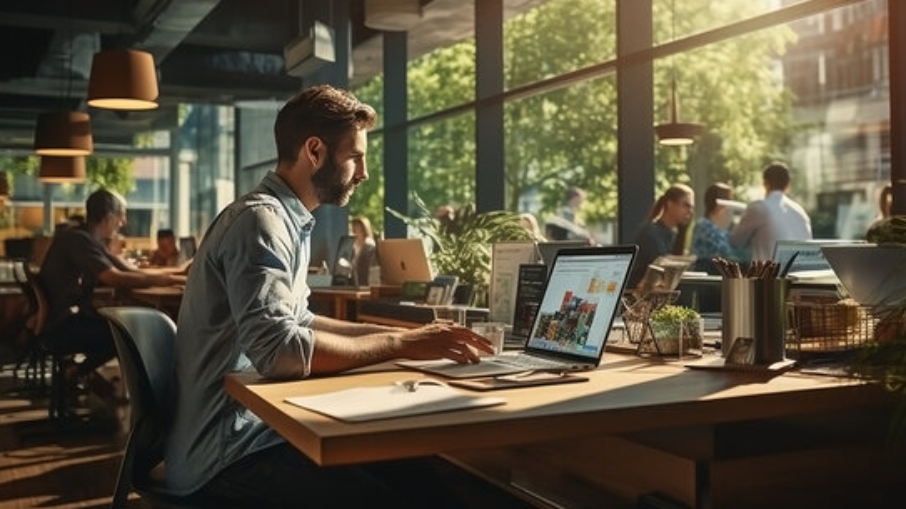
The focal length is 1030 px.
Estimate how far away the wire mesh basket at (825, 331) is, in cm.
237.3
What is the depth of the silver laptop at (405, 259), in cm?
519.5
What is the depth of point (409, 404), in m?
1.770
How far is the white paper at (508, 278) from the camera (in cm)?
348.2
